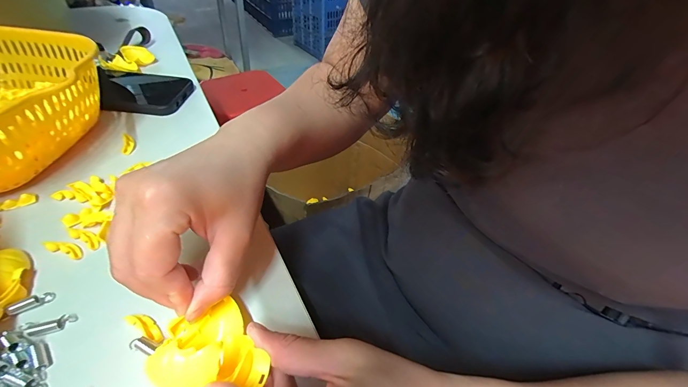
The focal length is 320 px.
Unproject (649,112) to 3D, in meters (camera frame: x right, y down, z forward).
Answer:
(0.126, -0.033, 0.130)

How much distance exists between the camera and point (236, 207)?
19.3cm

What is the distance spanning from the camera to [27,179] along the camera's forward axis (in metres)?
0.276

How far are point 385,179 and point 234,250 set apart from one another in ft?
2.027

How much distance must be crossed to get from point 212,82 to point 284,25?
5.534 ft

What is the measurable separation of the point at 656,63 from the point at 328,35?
7.897ft

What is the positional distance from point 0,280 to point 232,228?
166mm

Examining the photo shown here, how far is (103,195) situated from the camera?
0.277m

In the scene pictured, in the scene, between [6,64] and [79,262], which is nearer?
[79,262]

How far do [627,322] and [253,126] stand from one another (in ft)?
1.054

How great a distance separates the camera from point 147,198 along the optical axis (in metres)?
0.159

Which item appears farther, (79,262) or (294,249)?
(294,249)

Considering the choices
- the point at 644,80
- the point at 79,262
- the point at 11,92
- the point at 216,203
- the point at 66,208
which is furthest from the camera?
the point at 11,92

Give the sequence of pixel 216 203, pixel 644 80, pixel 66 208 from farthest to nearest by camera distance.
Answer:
pixel 66 208
pixel 216 203
pixel 644 80

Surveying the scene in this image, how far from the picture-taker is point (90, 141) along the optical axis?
1.080 ft

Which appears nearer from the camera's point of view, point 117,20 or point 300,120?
point 300,120

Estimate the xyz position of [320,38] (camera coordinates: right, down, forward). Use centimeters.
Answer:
(-16.6, -108.1, 219.5)

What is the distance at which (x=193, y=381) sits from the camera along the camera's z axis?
0.160m

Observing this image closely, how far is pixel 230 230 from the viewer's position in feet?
0.631

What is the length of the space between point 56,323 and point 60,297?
0.024 meters

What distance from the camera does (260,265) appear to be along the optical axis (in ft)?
0.804

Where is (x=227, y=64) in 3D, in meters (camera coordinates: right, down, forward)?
(-0.633, -0.700, 1.708)

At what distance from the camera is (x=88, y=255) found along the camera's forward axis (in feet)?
0.790
